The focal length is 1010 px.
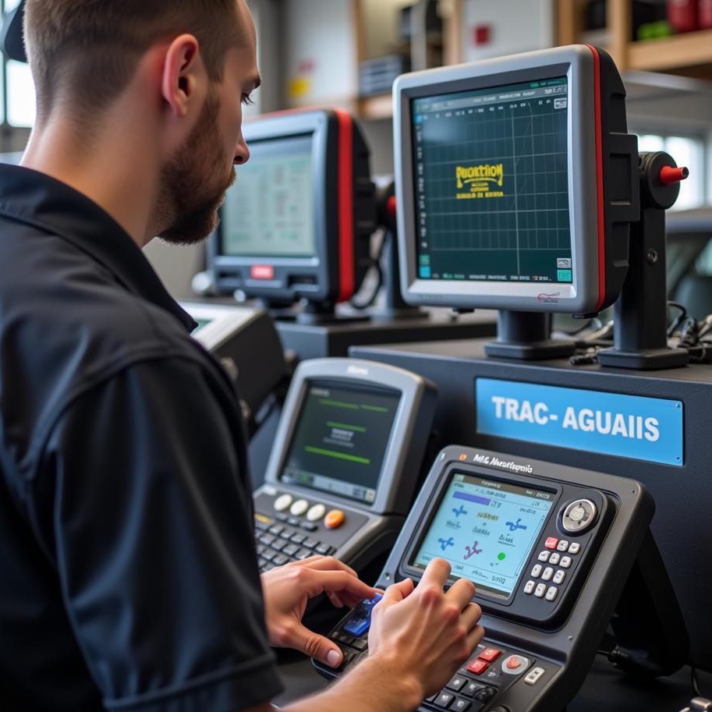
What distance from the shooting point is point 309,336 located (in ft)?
5.94

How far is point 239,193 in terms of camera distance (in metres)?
2.03

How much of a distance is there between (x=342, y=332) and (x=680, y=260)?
1.47 metres

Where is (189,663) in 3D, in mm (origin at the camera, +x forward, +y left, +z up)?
(646, 106, -196)

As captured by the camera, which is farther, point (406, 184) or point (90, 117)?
point (406, 184)

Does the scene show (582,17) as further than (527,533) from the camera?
Yes

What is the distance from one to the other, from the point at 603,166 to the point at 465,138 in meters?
0.23

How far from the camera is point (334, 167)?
176 cm

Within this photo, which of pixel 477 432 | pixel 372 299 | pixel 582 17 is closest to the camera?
pixel 477 432

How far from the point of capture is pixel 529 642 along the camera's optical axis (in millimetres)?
968

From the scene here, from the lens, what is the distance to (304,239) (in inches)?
73.1

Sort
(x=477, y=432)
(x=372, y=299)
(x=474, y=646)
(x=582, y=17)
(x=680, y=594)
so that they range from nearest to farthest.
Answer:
1. (x=474, y=646)
2. (x=680, y=594)
3. (x=477, y=432)
4. (x=372, y=299)
5. (x=582, y=17)

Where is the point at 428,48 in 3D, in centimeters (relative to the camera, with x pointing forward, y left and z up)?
(548, -39, 166)

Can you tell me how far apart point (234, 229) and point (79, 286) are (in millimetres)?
1374

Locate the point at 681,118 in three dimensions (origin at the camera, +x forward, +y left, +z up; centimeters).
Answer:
(676, -217, 158)

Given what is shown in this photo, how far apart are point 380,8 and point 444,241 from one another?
5292mm

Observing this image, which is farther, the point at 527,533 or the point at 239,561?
the point at 527,533

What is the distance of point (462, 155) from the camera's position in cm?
130

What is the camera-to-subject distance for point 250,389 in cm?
171

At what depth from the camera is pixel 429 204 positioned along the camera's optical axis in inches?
54.1

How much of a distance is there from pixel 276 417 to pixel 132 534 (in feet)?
4.01

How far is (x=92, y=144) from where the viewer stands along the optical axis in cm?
82

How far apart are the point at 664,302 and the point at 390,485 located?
0.41 metres
